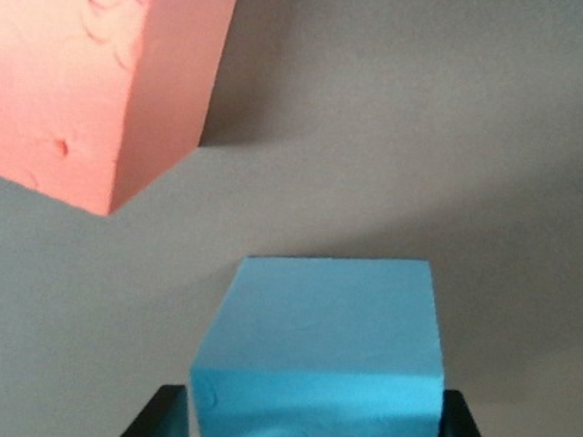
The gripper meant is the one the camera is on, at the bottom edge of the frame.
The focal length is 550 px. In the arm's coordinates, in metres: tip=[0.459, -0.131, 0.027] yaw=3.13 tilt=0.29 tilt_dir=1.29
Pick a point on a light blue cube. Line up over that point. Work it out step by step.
Light blue cube: pixel (319, 405)
Going straight down, the gripper lands at: (310, 427)
Error right in the image ≈ 0.007 m
Error up in the image ≈ 0.030 m
Image right, in the arm's axes = (cos(yaw), sin(yaw)) = (cos(3.13), sin(3.13)) = (-1.000, 0.012)
Image up, in the arm's axes = (-sin(yaw), cos(yaw)) = (-0.012, -1.000)
Move = error right × image right + error up × image up = 0.007 × (-1.000, 0.012) + 0.030 × (-0.012, -1.000) = (-0.007, -0.030) m
Goal = tip + move = (0.459, -0.131) + (-0.007, -0.030) = (0.452, -0.161) m
Distance to move = √((-0.007)² + (-0.030)²) = 0.031 m
Lined up to begin with (within 0.02 m)? 0.031 ≥ 0.02, so no
